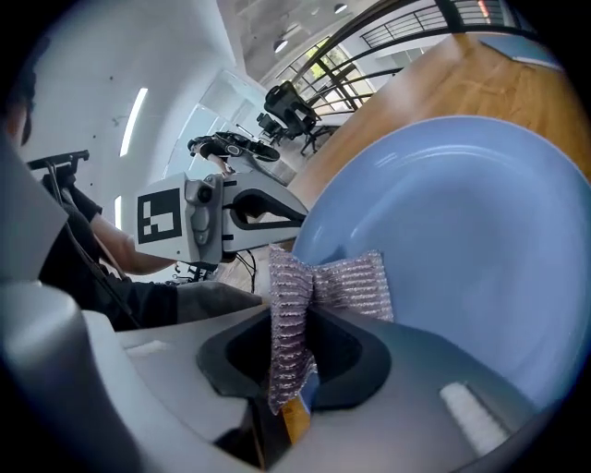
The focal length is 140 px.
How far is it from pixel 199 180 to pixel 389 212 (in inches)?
7.42

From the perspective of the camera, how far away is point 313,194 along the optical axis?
8.76 inches

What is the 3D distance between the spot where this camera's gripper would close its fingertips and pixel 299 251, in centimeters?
5.2

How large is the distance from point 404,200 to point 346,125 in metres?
0.231

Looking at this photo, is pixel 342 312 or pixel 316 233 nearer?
pixel 342 312

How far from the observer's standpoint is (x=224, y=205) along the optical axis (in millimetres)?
149

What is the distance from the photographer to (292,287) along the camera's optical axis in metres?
0.096

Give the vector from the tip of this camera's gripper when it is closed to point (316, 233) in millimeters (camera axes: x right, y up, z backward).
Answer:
(28, 56, -37)

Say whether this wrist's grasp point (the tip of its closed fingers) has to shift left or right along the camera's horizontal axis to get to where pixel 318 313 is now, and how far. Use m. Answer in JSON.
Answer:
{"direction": "right", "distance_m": 0.022}

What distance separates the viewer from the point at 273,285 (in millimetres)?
92

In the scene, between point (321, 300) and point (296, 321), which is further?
point (321, 300)

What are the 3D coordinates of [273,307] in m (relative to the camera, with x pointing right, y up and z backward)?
(-0.015, -0.047, -0.085)

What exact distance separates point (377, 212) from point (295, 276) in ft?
0.325

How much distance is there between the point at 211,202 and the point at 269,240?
2.99 inches

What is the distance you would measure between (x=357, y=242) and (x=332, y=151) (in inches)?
7.43

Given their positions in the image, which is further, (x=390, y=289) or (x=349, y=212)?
(x=349, y=212)

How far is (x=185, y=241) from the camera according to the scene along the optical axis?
0.113 m

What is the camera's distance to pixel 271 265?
98mm

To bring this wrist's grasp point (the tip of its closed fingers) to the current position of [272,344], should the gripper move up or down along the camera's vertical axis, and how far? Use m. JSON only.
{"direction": "down", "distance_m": 0.022}

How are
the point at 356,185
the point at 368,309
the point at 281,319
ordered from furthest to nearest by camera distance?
the point at 356,185, the point at 368,309, the point at 281,319

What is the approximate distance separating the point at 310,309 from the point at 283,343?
30 millimetres

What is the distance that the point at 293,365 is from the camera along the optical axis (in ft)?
0.264

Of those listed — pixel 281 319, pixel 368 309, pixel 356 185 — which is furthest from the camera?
pixel 356 185

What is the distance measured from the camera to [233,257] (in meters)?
0.170

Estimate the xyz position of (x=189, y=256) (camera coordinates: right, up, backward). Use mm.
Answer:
(-102, -20, -114)

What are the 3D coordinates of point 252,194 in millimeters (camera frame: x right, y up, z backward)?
(-49, 47, -150)

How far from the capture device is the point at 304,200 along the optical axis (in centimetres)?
23.7
